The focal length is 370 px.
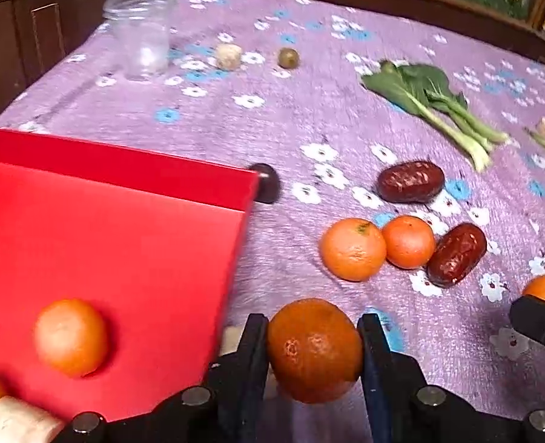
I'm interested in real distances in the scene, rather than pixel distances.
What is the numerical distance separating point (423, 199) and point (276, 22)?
1.242 feet

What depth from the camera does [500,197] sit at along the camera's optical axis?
0.261 metres

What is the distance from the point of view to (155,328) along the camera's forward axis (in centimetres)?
17.4

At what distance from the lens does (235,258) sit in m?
0.178

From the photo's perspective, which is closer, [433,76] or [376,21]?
[433,76]

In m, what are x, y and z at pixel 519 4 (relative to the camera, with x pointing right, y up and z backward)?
(0.946, 0.875, -1.043)

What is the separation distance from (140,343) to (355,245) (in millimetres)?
121

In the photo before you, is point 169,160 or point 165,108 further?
point 165,108

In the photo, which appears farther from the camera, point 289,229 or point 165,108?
point 165,108

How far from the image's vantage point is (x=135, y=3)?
30.6 centimetres

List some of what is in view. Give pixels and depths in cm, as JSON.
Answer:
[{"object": "mandarin", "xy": [313, 351], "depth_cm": 9.7}, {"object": "red tray", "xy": [103, 158], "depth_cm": 21.9}]

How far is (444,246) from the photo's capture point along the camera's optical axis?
204mm

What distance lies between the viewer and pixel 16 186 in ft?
0.724

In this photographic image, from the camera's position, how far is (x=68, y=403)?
0.455ft

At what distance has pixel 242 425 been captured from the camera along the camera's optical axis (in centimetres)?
7.3

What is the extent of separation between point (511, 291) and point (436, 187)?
0.296 ft

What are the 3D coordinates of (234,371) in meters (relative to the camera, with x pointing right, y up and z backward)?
(-0.010, -0.038, -0.090)

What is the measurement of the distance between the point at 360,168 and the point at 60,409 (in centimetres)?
25.2
